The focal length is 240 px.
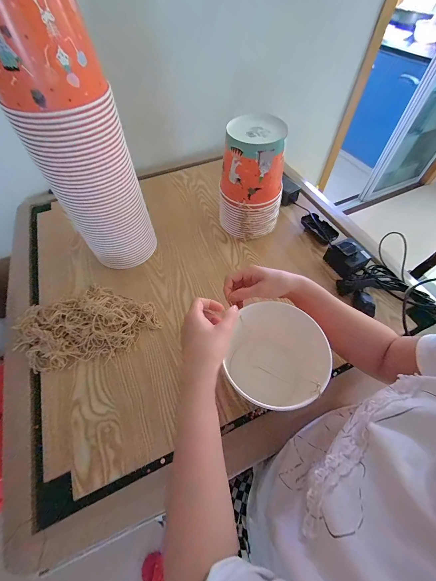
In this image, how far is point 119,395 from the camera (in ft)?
1.446

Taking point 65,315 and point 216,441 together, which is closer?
point 216,441

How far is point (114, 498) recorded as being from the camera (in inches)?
14.47

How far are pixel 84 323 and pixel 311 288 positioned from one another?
43.5 cm

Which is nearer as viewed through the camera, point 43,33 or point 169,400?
point 43,33

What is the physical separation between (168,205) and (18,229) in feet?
1.590

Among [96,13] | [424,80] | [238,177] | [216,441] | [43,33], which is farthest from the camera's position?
[424,80]

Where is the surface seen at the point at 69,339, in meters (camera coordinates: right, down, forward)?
(-0.293, 0.097, 0.467)

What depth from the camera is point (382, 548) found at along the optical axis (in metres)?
0.173

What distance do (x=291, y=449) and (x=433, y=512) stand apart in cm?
23.0

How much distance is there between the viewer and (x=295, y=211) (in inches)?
27.07

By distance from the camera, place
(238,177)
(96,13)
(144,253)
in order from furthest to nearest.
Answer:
(96,13) → (144,253) → (238,177)

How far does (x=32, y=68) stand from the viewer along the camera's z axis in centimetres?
29.3

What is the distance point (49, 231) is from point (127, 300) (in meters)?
0.359

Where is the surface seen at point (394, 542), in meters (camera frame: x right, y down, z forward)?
(0.128, 0.182, 0.171)

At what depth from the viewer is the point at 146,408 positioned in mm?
434

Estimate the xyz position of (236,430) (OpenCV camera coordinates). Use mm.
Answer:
(32, 247, 417)

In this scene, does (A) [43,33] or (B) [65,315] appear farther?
(B) [65,315]

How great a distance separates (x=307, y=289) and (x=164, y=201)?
0.559 meters

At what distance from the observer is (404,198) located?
2124 mm

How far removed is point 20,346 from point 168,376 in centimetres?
31.6

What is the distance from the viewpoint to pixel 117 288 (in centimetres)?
57.4

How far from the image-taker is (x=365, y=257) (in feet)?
1.812
